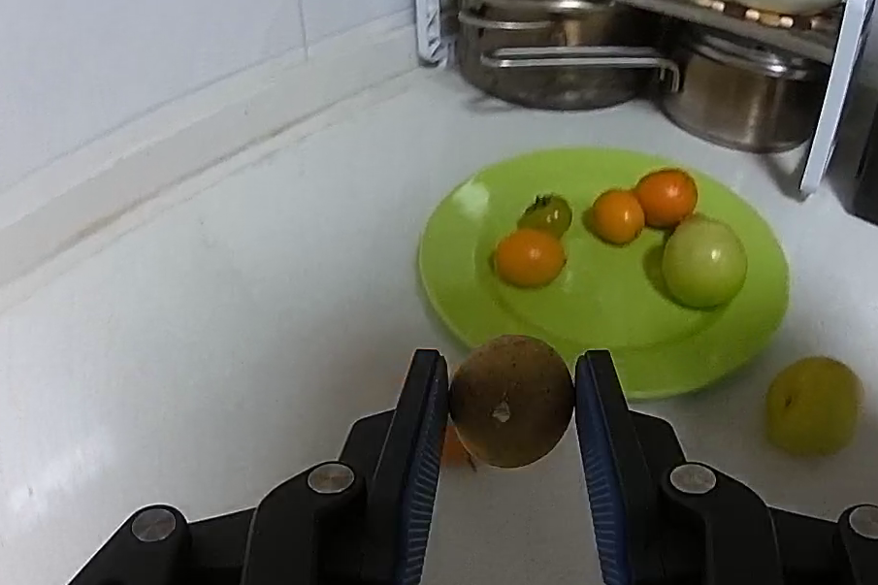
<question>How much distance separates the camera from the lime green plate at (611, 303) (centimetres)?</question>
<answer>33.1 centimetres</answer>
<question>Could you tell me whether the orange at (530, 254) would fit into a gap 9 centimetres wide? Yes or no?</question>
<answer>yes</answer>
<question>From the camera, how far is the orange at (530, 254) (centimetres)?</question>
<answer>32.7 centimetres</answer>
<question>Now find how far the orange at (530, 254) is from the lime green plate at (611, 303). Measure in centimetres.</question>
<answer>5.4 centimetres</answer>
